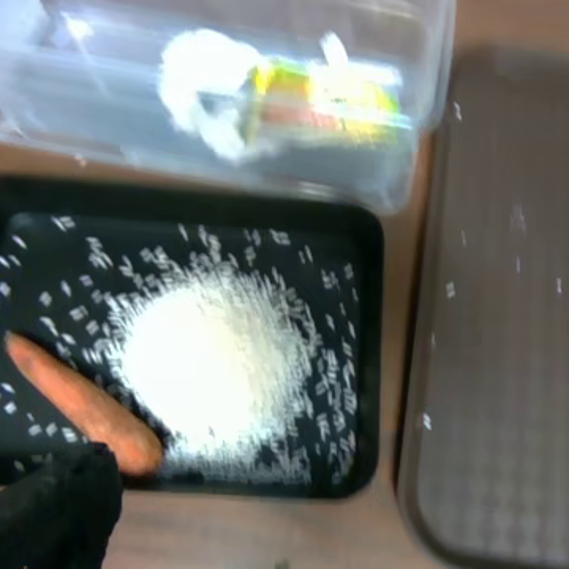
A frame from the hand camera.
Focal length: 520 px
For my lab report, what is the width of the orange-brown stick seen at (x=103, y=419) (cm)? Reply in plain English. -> A grasp on the orange-brown stick seen at (x=103, y=419) requires a jaw opening of about 2.3 cm.
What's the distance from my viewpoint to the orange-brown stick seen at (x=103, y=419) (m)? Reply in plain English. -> The camera sees the orange-brown stick seen at (x=103, y=419) at a depth of 0.295 m.
